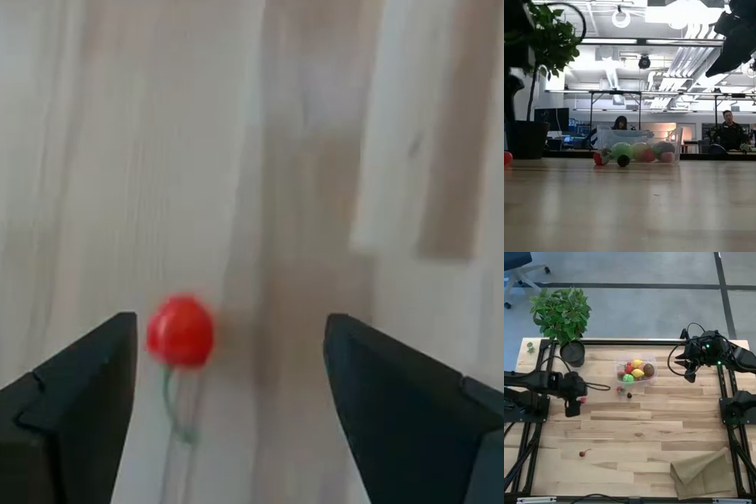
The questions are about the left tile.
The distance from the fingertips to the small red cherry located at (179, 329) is 2 inches.
